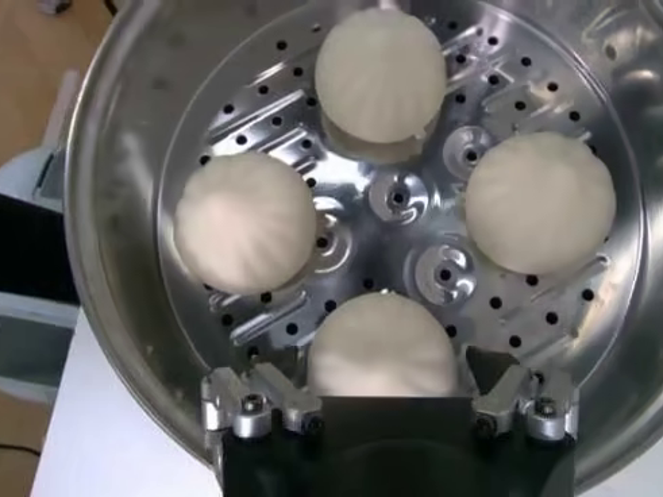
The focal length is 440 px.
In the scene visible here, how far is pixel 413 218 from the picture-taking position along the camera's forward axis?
10.04 inches

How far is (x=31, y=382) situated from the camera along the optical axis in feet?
3.019

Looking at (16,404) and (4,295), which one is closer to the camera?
(4,295)

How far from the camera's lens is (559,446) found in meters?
0.138

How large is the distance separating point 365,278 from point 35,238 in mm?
776

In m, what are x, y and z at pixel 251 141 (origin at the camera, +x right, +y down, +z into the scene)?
(-0.048, -0.066, 0.276)

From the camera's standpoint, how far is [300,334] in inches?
9.83

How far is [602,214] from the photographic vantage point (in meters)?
0.207

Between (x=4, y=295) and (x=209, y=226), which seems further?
(x=4, y=295)

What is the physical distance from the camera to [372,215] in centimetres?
25.8

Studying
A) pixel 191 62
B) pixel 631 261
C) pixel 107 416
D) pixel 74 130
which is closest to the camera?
pixel 74 130

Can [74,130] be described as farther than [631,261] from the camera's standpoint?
No

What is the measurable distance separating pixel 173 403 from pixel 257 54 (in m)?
0.213

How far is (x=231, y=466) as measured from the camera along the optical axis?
0.133 metres

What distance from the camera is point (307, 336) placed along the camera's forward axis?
0.816 feet

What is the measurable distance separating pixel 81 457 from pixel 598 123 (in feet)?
1.537

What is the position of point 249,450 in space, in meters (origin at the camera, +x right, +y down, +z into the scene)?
(-0.026, 0.063, 0.140)

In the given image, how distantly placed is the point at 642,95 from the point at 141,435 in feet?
1.432

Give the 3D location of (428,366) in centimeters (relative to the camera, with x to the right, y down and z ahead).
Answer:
(4.9, 6.0, 22.0)

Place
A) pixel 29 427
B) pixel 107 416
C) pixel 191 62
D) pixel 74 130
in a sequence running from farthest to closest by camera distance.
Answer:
pixel 29 427, pixel 107 416, pixel 191 62, pixel 74 130

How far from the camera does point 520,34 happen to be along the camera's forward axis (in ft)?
0.870

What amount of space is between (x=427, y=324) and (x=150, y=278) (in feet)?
0.485

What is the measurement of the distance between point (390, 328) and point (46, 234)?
81.2cm
